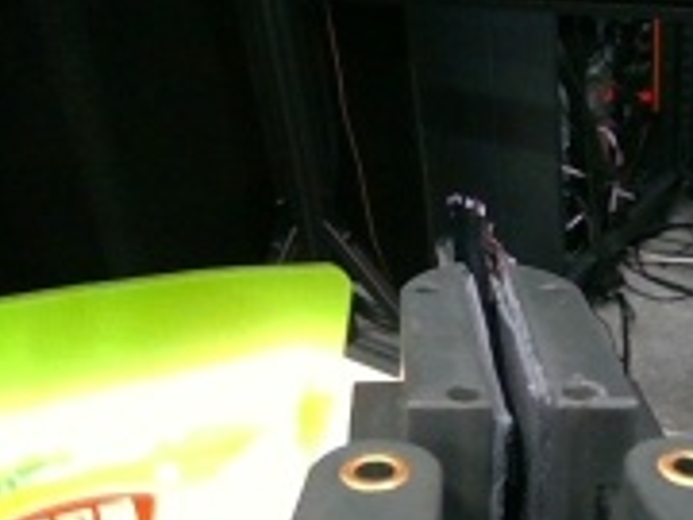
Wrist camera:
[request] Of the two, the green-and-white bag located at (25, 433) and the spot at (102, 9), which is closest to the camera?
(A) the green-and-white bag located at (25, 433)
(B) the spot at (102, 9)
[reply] A
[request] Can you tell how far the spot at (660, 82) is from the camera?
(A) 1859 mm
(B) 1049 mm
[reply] A
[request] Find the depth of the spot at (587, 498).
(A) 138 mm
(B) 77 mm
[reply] B
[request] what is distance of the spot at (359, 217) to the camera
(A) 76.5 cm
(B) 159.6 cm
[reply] B
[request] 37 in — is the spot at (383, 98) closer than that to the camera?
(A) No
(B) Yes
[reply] A
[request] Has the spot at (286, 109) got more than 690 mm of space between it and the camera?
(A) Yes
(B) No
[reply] A
